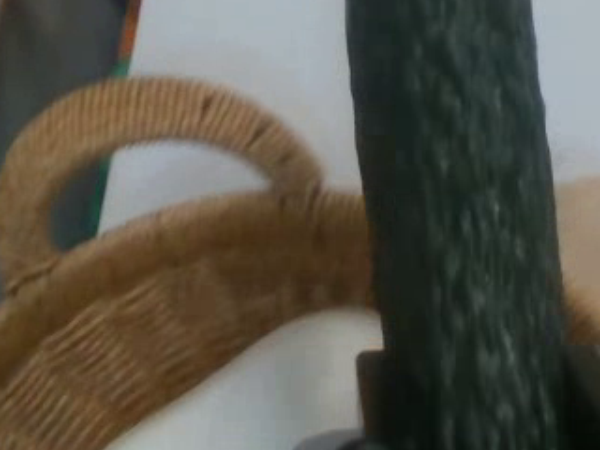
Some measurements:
Q1. Tell me the distance from the viewpoint to the cucumber seen at (452, 149).
A1. ~157 mm

Q2. Find the distance between the surface at (257, 40) and the camera.
A2. ~479 mm

Q3. What is the depth value of the surface at (272, 19)?
A3. ~482 mm

Q4. Identify the one closer to the camera: the surface at (143, 192) or the surface at (340, 239).
A4. The surface at (340, 239)

Q5. Please report the distance between the lens and the surface at (319, 285).
A5. ~391 mm

Q6. Could you work out the distance between the surface at (143, 192) and the cucumber seen at (452, 149)?
A6. ~320 mm

Q7. Depth of the surface at (90, 357) from the viewer?
A7. ~390 mm

Q8. How far does the surface at (45, 411) lie from the point of view of this shot?
A8. ~387 mm

